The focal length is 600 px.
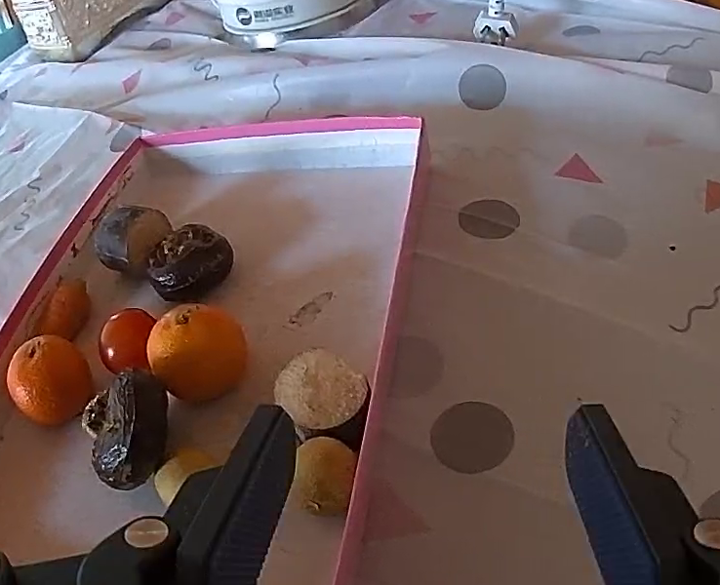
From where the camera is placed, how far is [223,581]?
7.7cm

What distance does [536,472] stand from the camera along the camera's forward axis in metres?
0.204

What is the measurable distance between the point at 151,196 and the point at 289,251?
0.118m

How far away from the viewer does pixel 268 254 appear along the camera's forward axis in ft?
0.986

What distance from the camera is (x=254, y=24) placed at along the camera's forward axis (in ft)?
1.613

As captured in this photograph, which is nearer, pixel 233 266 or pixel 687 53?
pixel 233 266

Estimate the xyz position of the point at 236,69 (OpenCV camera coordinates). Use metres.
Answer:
(-0.103, -0.178, 0.455)

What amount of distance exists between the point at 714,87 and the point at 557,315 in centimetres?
20.3

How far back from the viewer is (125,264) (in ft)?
0.947

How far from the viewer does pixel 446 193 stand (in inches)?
12.37

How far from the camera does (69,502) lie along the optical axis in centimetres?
22.2

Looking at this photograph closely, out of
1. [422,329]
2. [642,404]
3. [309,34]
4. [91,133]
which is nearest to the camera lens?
[642,404]

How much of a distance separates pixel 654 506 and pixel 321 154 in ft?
0.951

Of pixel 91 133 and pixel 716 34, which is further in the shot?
pixel 91 133

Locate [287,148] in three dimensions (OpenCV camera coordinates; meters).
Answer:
(-0.043, -0.083, 0.342)

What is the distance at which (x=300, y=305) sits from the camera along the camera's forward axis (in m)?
0.273

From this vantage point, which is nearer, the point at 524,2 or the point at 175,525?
the point at 175,525

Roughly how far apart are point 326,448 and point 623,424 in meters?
0.113

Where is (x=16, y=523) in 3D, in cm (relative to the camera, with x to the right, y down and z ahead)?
(-15.2, 10.1, 21.7)

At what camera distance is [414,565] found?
0.619ft

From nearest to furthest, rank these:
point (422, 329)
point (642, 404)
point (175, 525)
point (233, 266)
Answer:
1. point (175, 525)
2. point (642, 404)
3. point (422, 329)
4. point (233, 266)

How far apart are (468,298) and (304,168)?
0.138 metres

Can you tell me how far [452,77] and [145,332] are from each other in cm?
24.8
